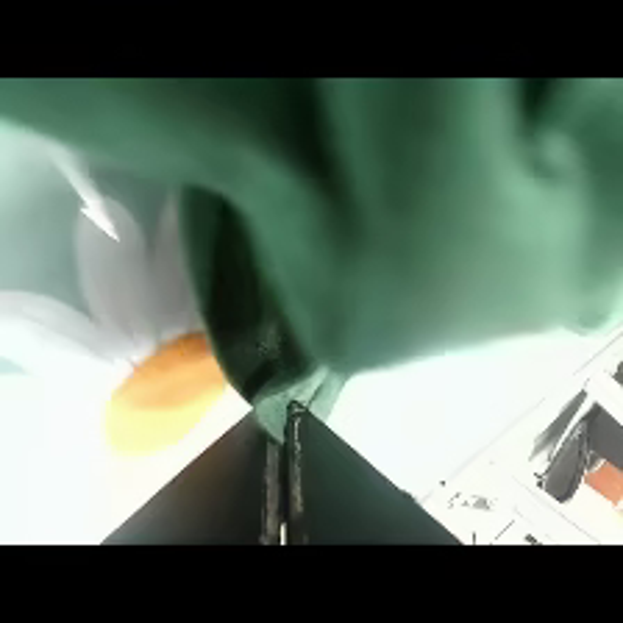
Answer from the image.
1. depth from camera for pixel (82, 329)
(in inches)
5 in.
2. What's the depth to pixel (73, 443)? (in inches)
6 in.
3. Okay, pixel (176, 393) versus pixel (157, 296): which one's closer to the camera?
Pixel (157, 296).
